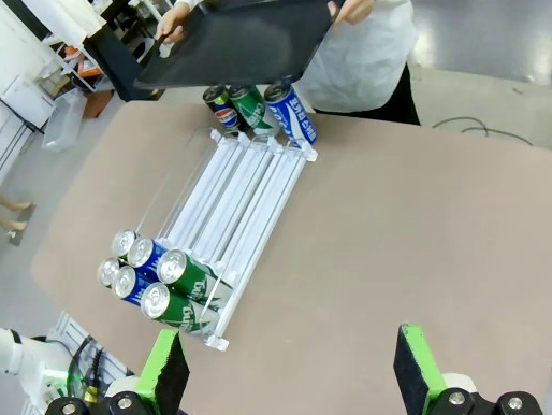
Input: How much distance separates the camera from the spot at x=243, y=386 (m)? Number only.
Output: 0.553
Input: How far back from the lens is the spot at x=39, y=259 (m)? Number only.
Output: 0.958
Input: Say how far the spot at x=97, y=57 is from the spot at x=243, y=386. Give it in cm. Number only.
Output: 241.3
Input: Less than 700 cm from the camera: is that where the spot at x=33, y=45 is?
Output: yes
